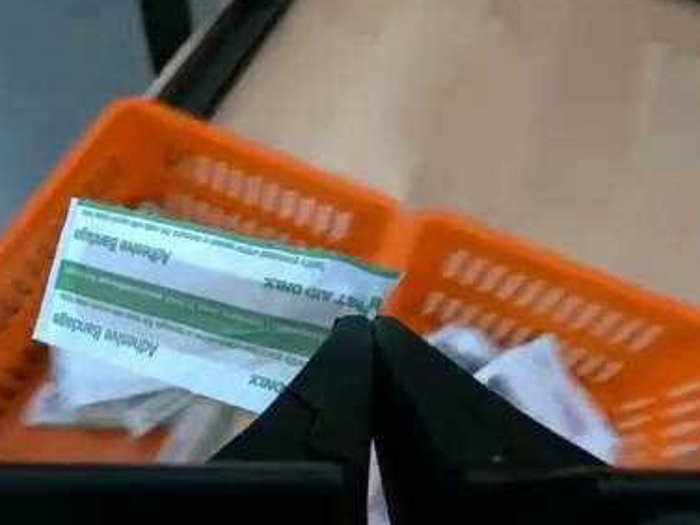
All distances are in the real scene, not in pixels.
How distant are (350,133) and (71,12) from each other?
1439 mm

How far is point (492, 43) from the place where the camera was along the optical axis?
13.23 inches

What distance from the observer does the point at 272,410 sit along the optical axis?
2.74 inches

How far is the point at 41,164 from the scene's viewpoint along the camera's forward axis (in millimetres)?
1210

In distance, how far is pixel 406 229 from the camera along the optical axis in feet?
0.656

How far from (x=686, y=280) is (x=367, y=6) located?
0.215 meters

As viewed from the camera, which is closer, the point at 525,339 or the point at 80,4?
the point at 525,339

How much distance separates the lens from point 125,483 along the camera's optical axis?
34 mm

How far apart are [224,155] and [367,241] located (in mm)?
59

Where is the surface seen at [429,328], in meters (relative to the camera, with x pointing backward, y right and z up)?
(-0.236, 0.030, -0.025)

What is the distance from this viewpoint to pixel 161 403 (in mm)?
203

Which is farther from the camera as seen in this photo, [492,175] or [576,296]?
[492,175]

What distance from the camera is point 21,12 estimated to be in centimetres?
139.9

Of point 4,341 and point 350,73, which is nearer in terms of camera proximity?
point 4,341

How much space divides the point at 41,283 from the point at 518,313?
168 mm

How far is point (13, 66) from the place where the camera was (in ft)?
4.327

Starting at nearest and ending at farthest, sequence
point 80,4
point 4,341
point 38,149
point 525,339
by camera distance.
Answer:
point 4,341 < point 525,339 < point 38,149 < point 80,4

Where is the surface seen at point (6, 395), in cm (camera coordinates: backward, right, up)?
(-19.7, -11.6, -4.5)

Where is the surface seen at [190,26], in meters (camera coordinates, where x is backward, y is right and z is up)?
(-0.323, -0.088, 0.130)

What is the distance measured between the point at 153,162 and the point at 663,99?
10.72 inches

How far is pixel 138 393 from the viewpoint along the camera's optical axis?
19.8cm

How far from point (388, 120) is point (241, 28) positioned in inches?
3.45

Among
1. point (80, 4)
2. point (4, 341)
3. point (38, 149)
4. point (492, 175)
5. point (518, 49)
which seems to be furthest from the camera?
point (80, 4)
